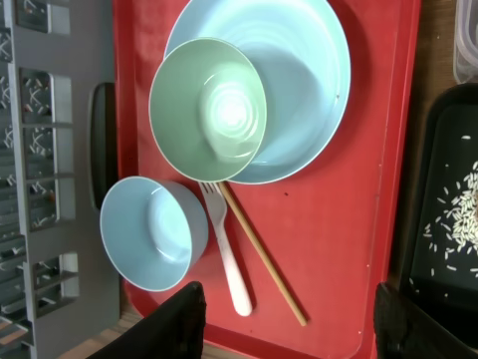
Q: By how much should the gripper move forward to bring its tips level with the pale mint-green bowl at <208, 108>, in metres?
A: ~0.247 m.
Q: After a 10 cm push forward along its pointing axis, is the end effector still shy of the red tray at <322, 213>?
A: Yes.
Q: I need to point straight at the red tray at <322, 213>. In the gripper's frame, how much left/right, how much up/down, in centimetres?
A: 3.0 cm to the right, 8.2 cm down.
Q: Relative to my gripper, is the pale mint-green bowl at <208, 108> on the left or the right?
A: Left.
